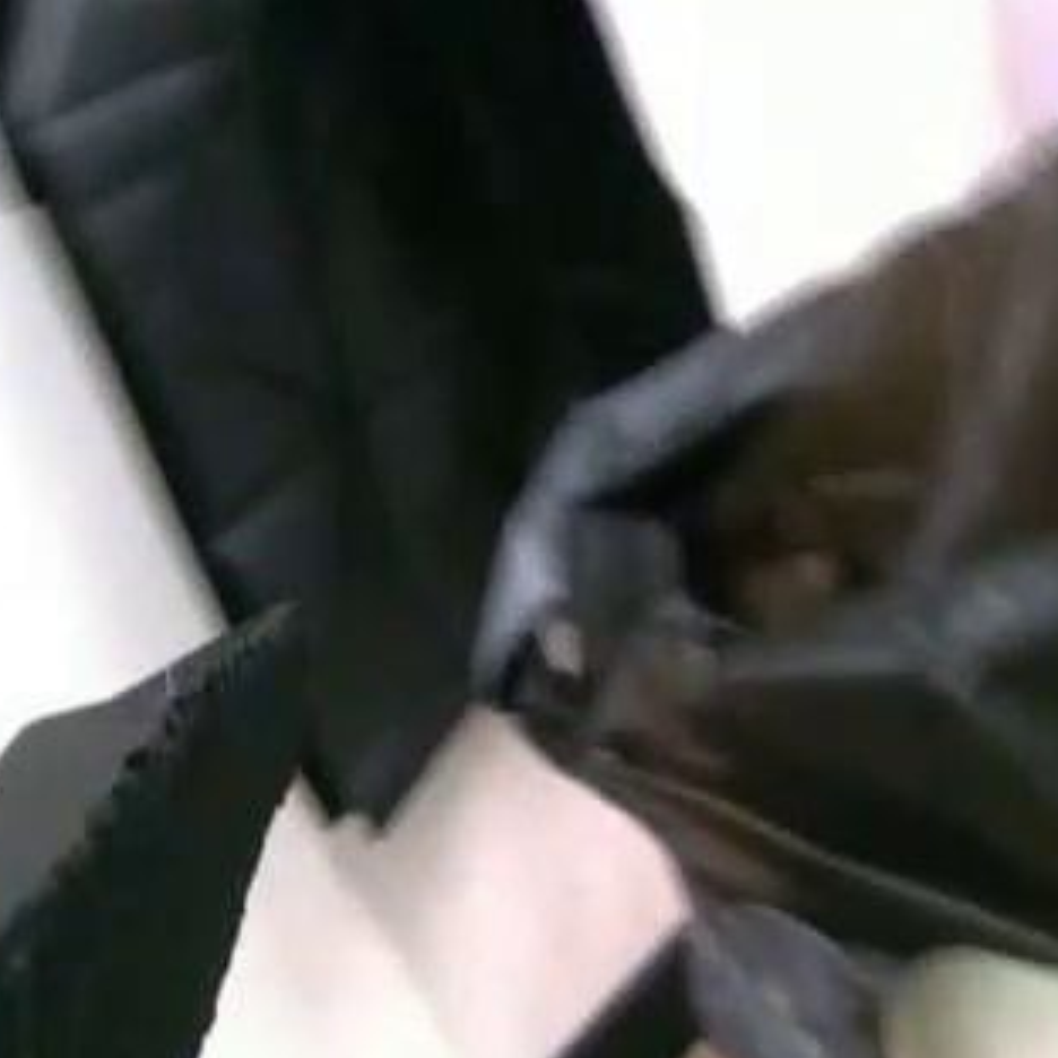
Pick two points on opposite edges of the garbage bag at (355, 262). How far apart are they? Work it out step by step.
Physical span ≈ 22.4 cm
Edges: (119, 374), (637, 129)
Span in pixels = √((637 - 119)² + (374 - 129)²) = 573 px
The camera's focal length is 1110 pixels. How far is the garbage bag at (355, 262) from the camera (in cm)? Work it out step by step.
Depth = focal length × physical span / span in pixels = 1110 × 22.4 / 573 = 43.4 cm
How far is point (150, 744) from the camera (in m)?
0.093
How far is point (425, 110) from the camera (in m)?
0.483
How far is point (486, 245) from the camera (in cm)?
50.6
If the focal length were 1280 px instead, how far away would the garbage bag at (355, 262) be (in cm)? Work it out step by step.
Depth = focal length × physical span / span in pixels = 1280 × 22.4 / 573 = 50.0 cm
